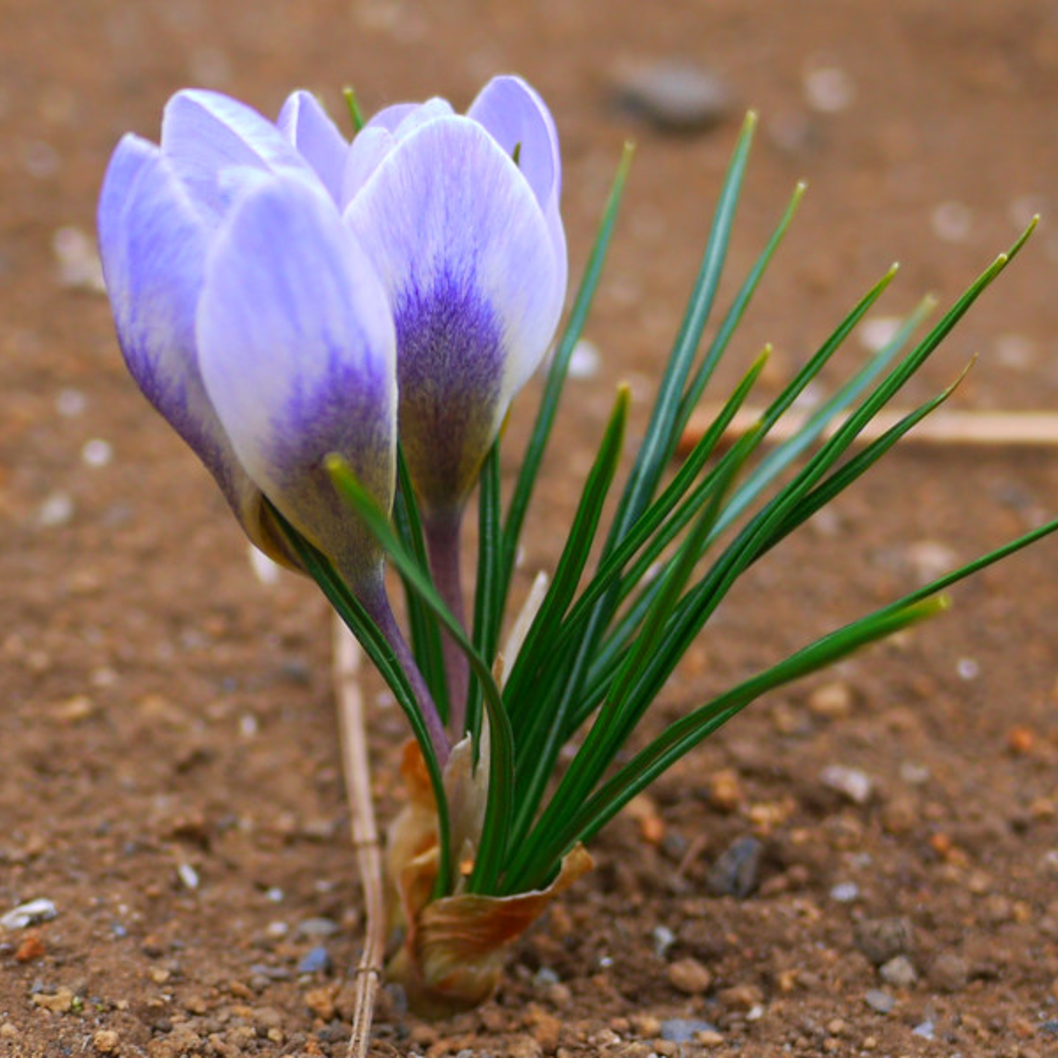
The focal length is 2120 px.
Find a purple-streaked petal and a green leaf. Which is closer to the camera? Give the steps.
Purple-streaked petal: at (168, 312), depth: about 16.8 cm
Green leaf: at (554, 394), depth: about 21.9 cm
Comparison: 16.8 < 21.9
Closer: purple-streaked petal
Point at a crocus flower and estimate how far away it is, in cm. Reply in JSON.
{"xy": [452, 279], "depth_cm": 17.8}
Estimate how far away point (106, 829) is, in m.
0.241
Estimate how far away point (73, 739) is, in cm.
25.6
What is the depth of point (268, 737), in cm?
26.5
